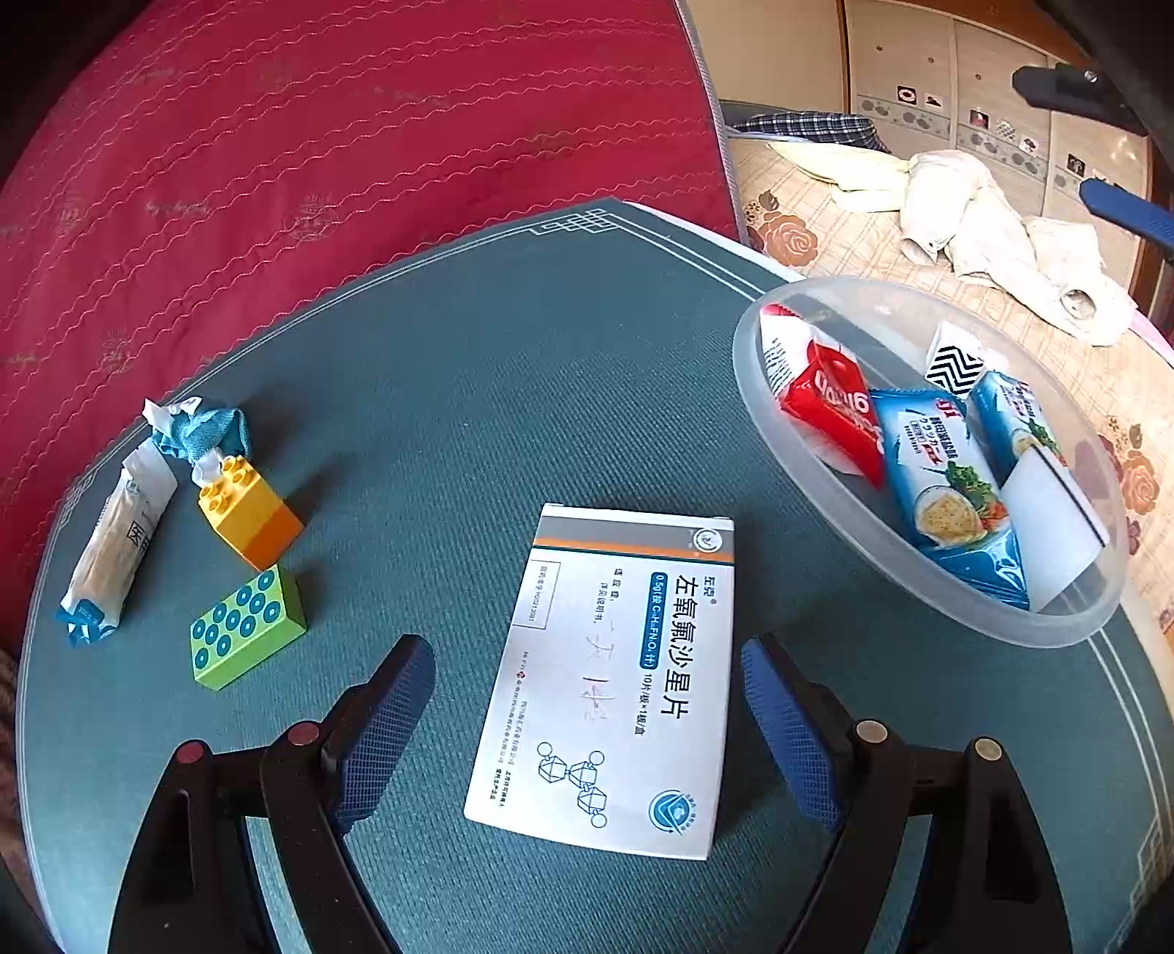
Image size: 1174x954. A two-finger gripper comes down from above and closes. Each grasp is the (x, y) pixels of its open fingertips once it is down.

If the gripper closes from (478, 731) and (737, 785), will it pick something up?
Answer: Yes

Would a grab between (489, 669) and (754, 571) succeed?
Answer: Yes

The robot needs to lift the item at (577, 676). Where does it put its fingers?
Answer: [[484, 656], [758, 689]]

